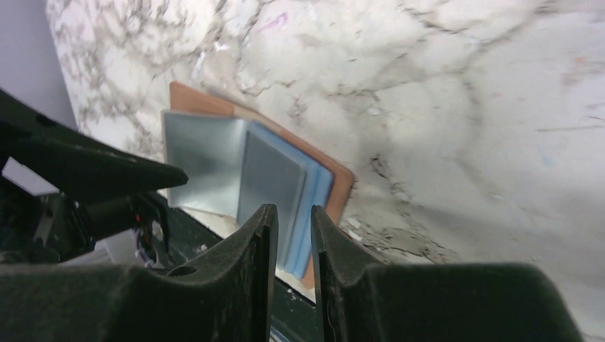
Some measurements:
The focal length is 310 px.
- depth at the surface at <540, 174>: 11 cm
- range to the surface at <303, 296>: 24 cm
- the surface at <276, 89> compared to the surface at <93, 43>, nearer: the surface at <276, 89>
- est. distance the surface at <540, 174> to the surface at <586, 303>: 5 cm
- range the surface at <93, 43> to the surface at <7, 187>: 29 cm
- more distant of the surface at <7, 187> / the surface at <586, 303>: the surface at <7, 187>
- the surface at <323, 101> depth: 17 cm
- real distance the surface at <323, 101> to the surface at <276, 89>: 4 cm
